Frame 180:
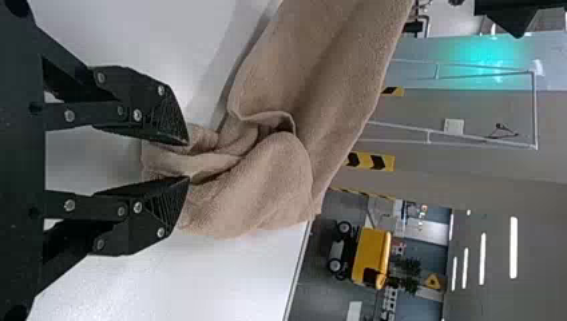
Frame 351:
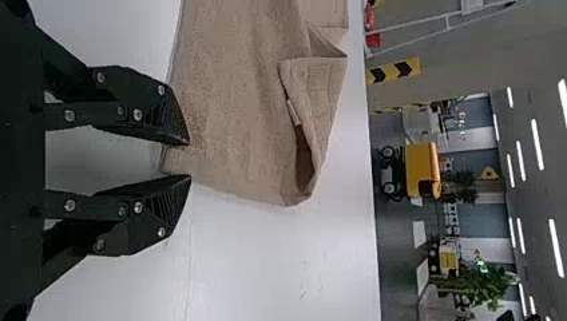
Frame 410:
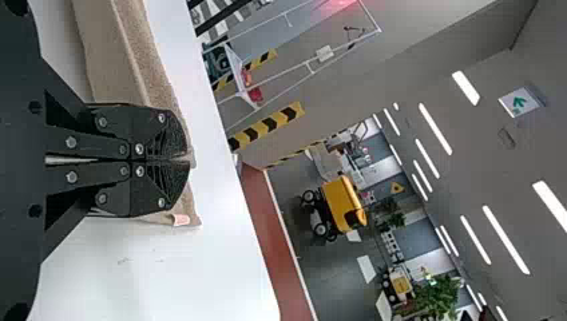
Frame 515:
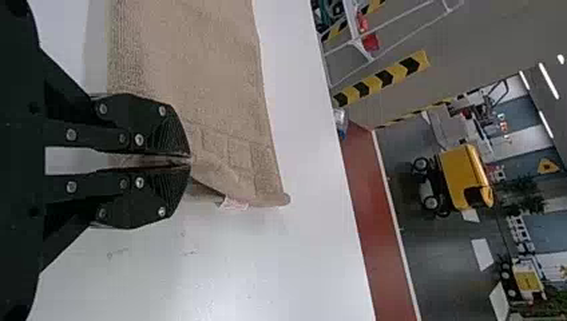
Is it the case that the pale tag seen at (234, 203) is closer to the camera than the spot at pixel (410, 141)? yes
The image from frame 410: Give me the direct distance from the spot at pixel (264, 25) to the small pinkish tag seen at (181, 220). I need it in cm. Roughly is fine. 275
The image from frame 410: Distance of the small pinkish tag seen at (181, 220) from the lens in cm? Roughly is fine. 40
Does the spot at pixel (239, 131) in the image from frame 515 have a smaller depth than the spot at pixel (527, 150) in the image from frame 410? yes
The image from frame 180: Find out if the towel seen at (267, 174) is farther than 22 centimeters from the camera yes
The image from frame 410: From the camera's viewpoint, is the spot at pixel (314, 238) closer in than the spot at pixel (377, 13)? no
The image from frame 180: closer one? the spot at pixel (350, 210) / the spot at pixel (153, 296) spot at pixel (153, 296)
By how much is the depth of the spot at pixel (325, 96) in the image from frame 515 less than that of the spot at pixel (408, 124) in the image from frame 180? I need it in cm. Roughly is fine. 171
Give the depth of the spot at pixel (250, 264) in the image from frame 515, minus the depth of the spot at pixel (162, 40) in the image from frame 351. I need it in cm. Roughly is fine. 4
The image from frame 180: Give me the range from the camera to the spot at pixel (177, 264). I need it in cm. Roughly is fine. 26
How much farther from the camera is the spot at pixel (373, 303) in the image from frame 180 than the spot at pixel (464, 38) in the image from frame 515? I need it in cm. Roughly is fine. 798
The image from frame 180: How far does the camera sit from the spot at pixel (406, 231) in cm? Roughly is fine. 1346
